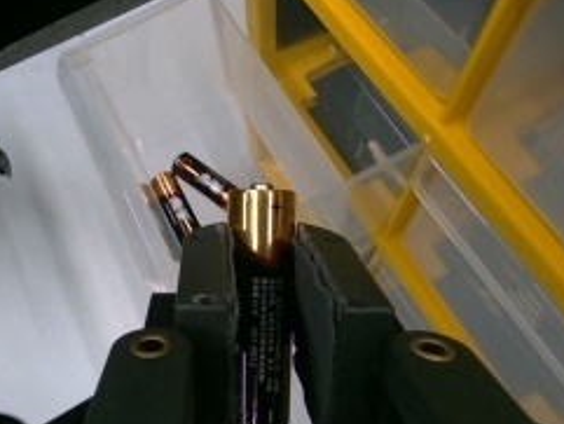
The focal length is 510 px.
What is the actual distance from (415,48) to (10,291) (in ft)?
1.115

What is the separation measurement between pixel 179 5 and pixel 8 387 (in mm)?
289

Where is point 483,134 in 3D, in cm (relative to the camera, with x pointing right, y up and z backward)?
(6.1, 2.4, -16.6)

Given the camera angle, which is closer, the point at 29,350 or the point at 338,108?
the point at 338,108

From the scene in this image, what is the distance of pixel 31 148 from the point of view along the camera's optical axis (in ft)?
1.396

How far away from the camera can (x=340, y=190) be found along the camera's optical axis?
0.192 meters

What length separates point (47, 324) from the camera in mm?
361

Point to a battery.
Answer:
[260, 298]

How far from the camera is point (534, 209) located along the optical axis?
0.532 feet

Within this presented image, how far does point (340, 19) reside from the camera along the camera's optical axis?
198 millimetres

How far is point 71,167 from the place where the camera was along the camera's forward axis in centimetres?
41.8

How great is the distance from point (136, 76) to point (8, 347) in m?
0.238

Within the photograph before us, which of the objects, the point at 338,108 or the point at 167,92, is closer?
the point at 167,92

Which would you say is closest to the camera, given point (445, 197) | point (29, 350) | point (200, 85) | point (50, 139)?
point (445, 197)

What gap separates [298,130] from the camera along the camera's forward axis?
0.709ft

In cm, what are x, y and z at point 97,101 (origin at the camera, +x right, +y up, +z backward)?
(-8.0, 4.8, -21.2)

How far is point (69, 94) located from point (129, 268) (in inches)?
7.66

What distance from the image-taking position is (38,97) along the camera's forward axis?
17.65 inches
